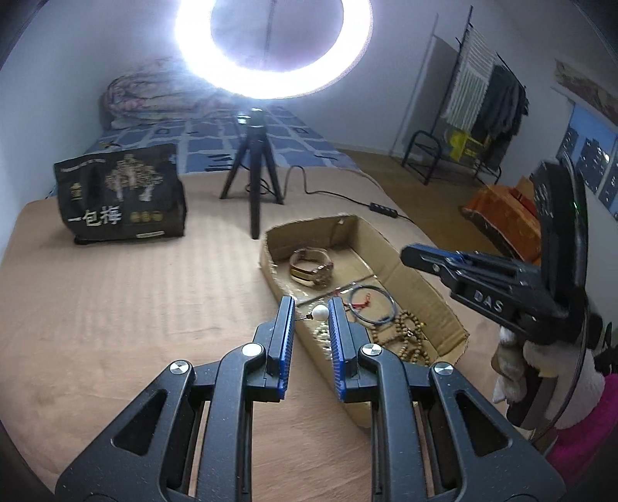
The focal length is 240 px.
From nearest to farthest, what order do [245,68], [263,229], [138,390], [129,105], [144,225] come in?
[138,390], [245,68], [144,225], [263,229], [129,105]

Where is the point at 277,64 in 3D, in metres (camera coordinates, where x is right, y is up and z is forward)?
(-0.044, 0.244, 0.256)

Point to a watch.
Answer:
(313,267)

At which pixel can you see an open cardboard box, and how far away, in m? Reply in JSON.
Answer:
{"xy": [400, 278], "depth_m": 0.320}

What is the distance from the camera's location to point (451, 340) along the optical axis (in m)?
0.250

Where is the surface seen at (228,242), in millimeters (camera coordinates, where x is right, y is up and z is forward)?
(-126, 2, 355)

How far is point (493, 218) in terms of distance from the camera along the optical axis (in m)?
1.255

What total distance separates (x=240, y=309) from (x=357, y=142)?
192.0 centimetres

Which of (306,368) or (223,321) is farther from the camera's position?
(223,321)

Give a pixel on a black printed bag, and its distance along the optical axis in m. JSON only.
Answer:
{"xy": [120, 195], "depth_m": 0.265}

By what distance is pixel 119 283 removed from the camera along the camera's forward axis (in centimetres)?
24.6

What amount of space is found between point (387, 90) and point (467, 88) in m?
0.704

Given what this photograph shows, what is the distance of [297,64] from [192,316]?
0.354 m

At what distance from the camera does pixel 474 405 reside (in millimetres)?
45

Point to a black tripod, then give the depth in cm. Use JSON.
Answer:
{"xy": [253, 170], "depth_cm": 34.8}

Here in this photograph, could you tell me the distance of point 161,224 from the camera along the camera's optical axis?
0.307 meters

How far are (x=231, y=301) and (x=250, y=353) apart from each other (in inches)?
8.72

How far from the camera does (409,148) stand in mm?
1775

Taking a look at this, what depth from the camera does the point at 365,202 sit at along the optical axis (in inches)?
21.65

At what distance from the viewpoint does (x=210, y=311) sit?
26.1 centimetres

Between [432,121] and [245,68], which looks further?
[432,121]

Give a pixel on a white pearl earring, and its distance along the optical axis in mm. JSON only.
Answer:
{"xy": [320, 312], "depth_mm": 117}

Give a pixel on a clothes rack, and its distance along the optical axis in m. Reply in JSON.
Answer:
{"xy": [479, 116], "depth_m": 1.566}
